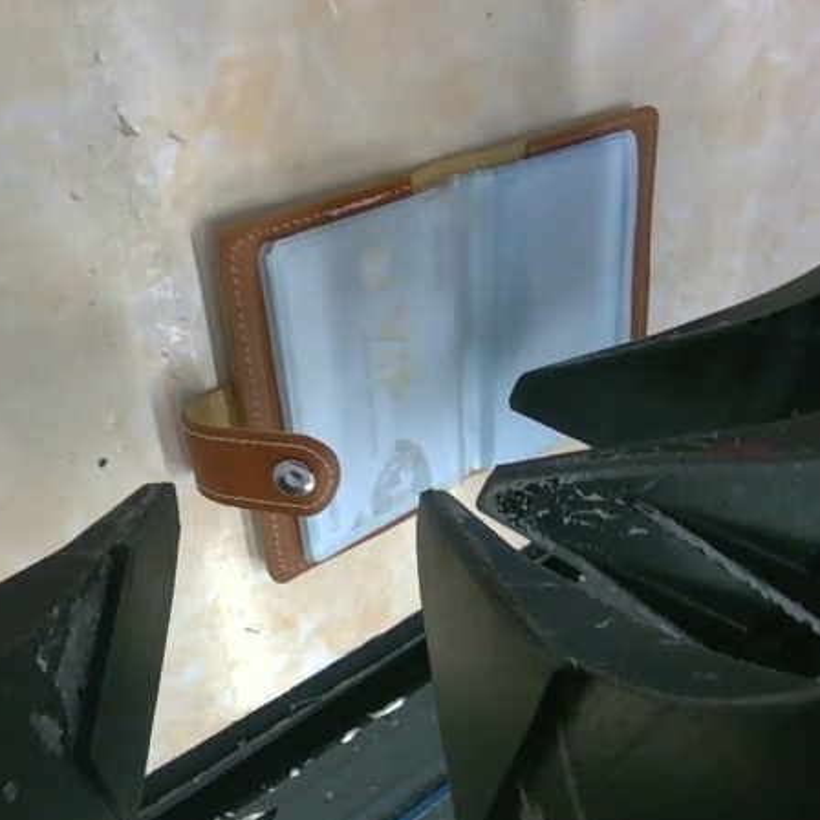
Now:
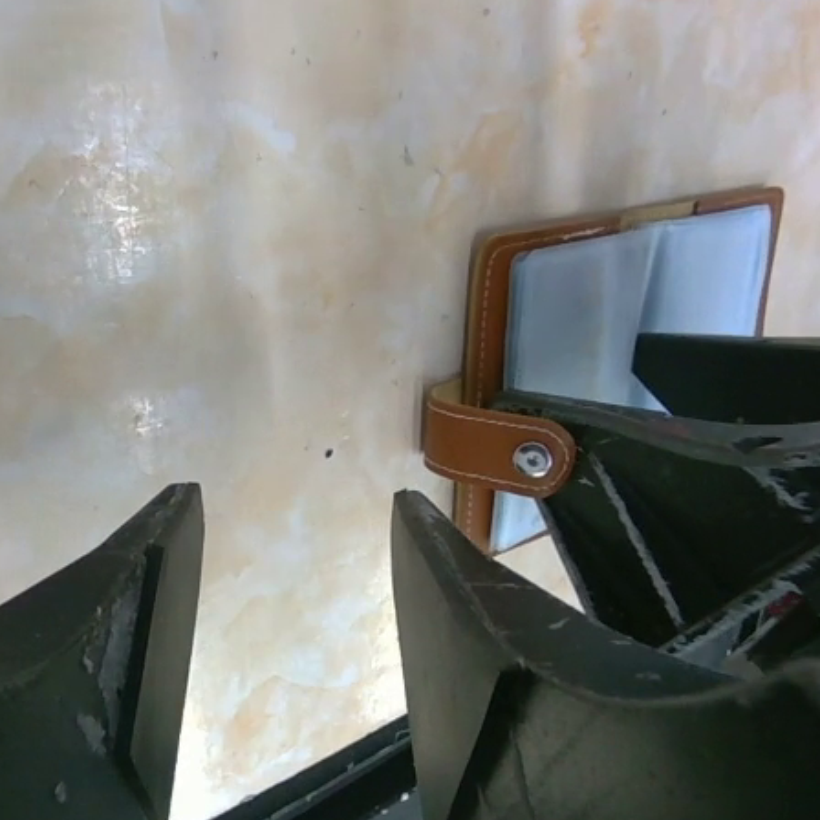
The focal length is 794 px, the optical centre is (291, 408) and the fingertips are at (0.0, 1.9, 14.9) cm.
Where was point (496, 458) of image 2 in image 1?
[258, 479]
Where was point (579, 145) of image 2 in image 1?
[374, 72]
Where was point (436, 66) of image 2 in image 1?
[141, 13]
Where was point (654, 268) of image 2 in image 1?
[474, 225]
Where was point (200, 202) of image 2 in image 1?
out of view
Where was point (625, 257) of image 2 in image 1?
[428, 219]
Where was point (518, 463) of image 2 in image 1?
[280, 483]
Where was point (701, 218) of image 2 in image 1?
[534, 160]
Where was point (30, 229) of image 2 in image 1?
out of view
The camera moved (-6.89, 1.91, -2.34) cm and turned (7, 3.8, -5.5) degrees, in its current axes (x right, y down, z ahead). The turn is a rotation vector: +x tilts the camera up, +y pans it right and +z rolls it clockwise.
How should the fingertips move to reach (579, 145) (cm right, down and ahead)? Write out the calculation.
Same point in image 1: (374, 72)
Lens distortion: small
With the camera's turn undone = (374, 72) rotated by (-7, -3.8, 5.5) degrees = (344, 189)
Disparity in x = 344 − 579 = -235 px
Pixels from centre = 344 − 291 = 53 px
Depth = (focal length × move right − pixels from centre × move ahead) ÷ disparity = (794 × (-6.89) − 53 × (-2.34)) ÷ (-235) = (-5470.66 − (-124.02)) ÷ (-235) = -5346.64 ÷ (-235) = 22.8 cm
Right of the camera = (x − centre x) × depth ÷ focal length = (579 − 291) × 22.8 ÷ 794 = 8.3 cm
Down from the camera = (y − centre y) × depth ÷ focal length = (145 − 408) × 22.8 ÷ 794 = -7.6 cm
Offset = (right, down, depth) − fingertips = (8.3, -7.6, 22.8) − (0.0, 1.9, 14.9) = (8.3, -9.5, 7.9) cm
Would closing now pinch that exact spot? no
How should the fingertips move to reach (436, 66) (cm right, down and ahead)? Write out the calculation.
Same point in image 1: (141, 13)
Lens distortion: small
With the camera's turn undone = (141, 13) rotated by (-7, -3.8, 5.5) degrees = (128, 109)
Disparity in x = 128 − 436 = -308 px
Pixels from centre = 128 − 291 = -163 px
Depth = (focal length × move right − pixels from centre × move ahead) ÷ disparity = (794 × (-6.89) − (-163) × (-2.34)) ÷ (-308) = (-5470.66 − 381.42) ÷ (-308) = -5852.08 ÷ (-308) = 19.0 cm
Right of the camera = (x − centre x) × depth ÷ focal length = (436 − 291) × 19.0 ÷ 794 = 3.5 cm
Down from the camera = (y − centre y) × depth ÷ focal length = (66 − 408) × 19.0 ÷ 794 = -8.2 cm
Offset = (right, down, depth) − fingertips = (3.5, -8.2, 19.0) − (0.0, 1.9, 14.9) = (3.5, -10.1, 4.1) cm
Would closing now pinch that exact spot? no
